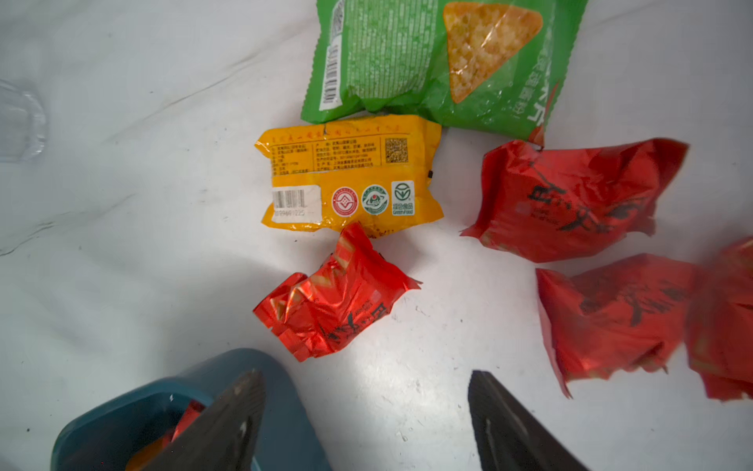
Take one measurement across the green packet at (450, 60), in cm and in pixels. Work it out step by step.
Real size ≈ 12.9 cm
Edge pixels: (316, 48), (565, 72)
Apparent size = √((565 - 316)² + (72 - 48)²) = 250 px
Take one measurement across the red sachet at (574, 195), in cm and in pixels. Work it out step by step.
Real size ≈ 5.1 cm
Edge pixels: (574, 150), (575, 257)
Apparent size = √((575 - 574)² + (257 - 150)²) = 107 px
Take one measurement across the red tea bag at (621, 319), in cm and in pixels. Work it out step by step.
Real size ≈ 4.6 cm
Edge pixels: (614, 262), (629, 370)
Apparent size = √((629 - 614)² + (370 - 262)²) = 109 px
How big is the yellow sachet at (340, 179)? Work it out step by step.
Real size ≈ 9.2 cm
Edge pixels: (272, 186), (431, 172)
Apparent size = √((431 - 272)² + (186 - 172)²) = 160 px
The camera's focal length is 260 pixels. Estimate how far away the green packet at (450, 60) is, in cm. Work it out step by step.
Depth = focal length · real size / apparent size = 260 · 12.9 / 250 = 13.4 cm
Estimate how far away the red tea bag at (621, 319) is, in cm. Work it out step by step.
Depth = focal length · real size / apparent size = 260 · 4.6 / 109 = 11.0 cm
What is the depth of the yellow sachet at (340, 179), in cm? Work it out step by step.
Depth = focal length · real size / apparent size = 260 · 9.2 / 160 = 14.9 cm
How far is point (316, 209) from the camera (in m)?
0.150
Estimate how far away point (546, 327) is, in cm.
12.6
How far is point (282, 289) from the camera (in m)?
0.152
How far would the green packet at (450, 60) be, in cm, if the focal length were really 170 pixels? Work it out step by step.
Depth = focal length · real size / apparent size = 170 · 12.9 / 250 = 8.8 cm
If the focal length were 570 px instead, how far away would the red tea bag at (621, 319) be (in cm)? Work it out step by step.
Depth = focal length · real size / apparent size = 570 · 4.6 / 109 = 24.1 cm
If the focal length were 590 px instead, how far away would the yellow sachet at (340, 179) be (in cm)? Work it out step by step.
Depth = focal length · real size / apparent size = 590 · 9.2 / 160 = 33.9 cm
